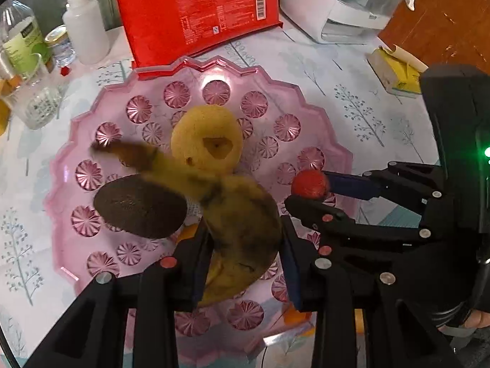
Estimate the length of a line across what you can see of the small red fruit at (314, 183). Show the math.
Physical span ≈ 2.9 cm
Edge pixels: (292, 181), (329, 186)
Apparent span = √((329 - 292)² + (186 - 181)²) = 37 px
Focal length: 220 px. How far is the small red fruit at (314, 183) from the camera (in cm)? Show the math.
Depth = focal length · physical span / apparent span = 220 · 2.9 / 37 = 17.2 cm
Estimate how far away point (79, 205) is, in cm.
15.0
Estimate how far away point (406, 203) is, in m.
0.13
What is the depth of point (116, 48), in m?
0.29
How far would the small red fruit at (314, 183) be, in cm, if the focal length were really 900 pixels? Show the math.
Depth = focal length · physical span / apparent span = 900 · 2.9 / 37 = 70.5 cm
